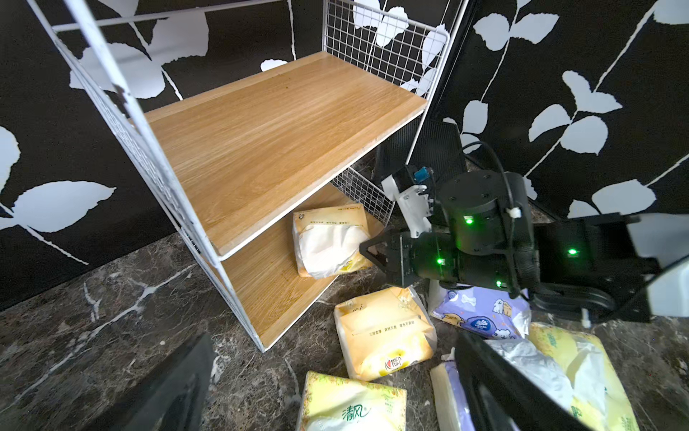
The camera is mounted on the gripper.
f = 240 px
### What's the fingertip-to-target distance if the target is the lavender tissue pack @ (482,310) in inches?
13.8

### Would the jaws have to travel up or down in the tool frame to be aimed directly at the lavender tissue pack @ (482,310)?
down

